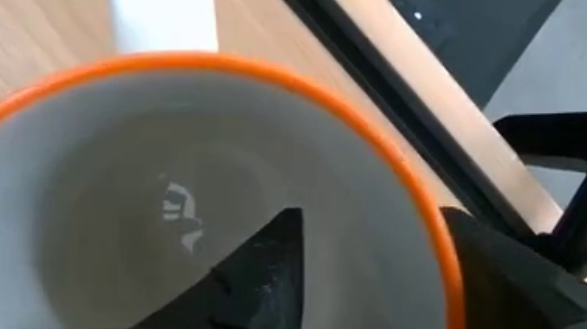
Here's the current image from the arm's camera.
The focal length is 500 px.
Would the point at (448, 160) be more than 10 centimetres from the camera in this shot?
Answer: Yep
